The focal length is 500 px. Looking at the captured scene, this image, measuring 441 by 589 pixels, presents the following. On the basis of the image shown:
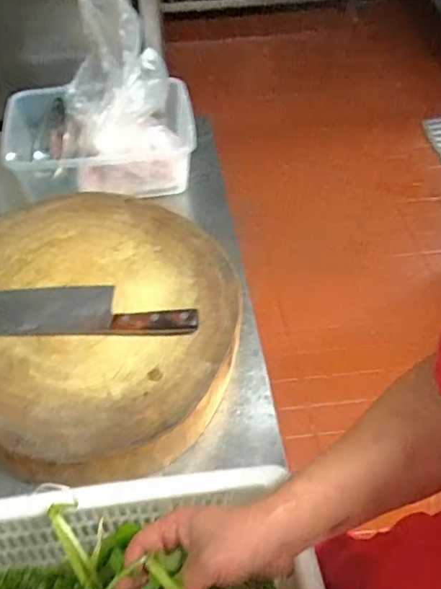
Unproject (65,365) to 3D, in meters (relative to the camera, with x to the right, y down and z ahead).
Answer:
(-0.201, 0.093, 0.633)

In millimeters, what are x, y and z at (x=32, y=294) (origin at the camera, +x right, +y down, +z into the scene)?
(-267, 0, 699)

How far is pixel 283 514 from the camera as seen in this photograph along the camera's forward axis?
37.7 cm

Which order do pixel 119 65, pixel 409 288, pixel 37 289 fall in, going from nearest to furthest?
pixel 37 289 → pixel 119 65 → pixel 409 288

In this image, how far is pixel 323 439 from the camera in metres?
1.50

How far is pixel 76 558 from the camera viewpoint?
426 millimetres

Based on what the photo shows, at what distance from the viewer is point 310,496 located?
384 mm

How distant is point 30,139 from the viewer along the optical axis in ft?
3.46

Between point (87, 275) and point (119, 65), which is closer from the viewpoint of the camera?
point (87, 275)

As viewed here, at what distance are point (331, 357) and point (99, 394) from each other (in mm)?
1224

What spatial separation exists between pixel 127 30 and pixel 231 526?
905 millimetres

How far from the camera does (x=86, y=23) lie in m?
1.02

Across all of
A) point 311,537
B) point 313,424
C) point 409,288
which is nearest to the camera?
point 311,537

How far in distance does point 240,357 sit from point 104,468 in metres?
0.28

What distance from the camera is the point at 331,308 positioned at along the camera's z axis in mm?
1778

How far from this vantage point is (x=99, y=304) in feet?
2.23

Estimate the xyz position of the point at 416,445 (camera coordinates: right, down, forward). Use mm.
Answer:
(156, 121, 403)

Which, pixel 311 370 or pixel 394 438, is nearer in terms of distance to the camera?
pixel 394 438

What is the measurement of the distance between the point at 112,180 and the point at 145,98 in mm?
155

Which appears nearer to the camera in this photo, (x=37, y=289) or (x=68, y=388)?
(x=68, y=388)

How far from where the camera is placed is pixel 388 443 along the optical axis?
397mm

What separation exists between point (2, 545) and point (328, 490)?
0.34 metres

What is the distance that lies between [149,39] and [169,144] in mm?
318
